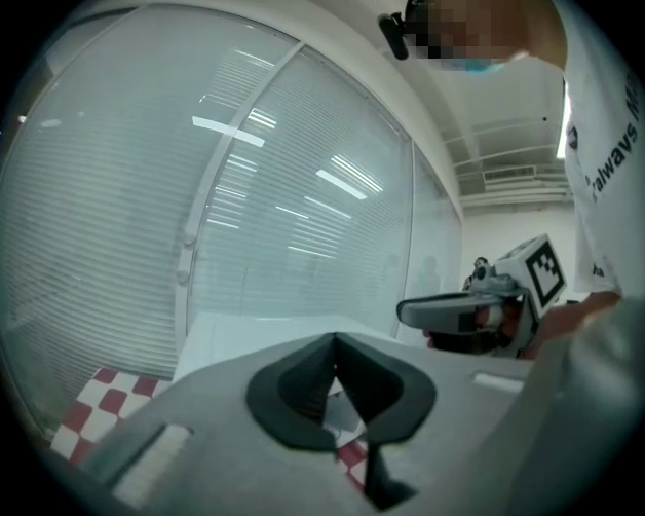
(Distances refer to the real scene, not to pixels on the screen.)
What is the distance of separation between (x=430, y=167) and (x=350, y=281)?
68.34 inches

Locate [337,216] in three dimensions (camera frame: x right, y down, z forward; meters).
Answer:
(0.064, -0.180, 0.654)

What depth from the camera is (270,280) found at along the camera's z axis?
0.494 metres

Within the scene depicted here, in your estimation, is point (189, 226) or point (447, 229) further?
point (447, 229)

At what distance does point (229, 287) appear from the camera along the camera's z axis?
1.377ft

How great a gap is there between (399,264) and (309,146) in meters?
0.858

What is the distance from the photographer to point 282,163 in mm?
503

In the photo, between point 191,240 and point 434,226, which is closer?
point 191,240

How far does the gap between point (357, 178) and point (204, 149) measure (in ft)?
2.176

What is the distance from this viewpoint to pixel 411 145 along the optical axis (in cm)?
113.0

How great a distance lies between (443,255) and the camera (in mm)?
1621

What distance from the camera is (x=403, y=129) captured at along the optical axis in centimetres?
105.3

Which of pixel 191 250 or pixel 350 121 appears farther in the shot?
pixel 350 121

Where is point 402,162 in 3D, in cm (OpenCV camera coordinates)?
(61.7, -74.2, 101.6)

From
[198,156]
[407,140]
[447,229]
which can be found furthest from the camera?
[447,229]

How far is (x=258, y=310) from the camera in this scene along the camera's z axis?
46.9cm

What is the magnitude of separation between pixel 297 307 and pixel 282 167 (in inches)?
20.32

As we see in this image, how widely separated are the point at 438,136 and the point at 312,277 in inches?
115.53

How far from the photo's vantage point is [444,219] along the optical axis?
165.2 centimetres

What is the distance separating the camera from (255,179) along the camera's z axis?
452 millimetres

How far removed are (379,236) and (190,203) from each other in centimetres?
84.2

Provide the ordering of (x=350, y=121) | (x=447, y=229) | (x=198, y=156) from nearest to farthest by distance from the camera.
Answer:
(x=198, y=156)
(x=350, y=121)
(x=447, y=229)

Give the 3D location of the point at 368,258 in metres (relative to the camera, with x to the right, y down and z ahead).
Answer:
(0.235, 0.003, 0.779)
